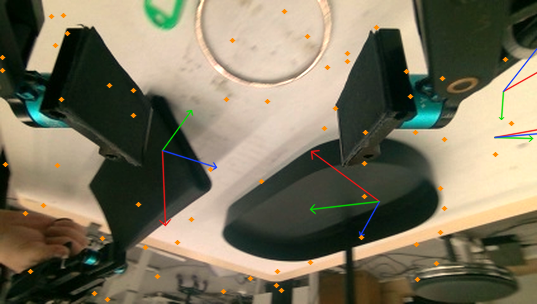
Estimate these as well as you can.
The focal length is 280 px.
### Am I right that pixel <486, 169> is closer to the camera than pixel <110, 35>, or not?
Nope

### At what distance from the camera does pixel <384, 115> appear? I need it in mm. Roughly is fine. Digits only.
69

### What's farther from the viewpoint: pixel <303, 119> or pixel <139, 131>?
pixel <303, 119>

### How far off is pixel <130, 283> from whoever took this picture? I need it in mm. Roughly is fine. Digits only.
2321

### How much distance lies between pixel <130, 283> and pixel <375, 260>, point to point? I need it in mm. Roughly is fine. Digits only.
2039

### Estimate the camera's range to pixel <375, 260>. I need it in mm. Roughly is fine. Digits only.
2170

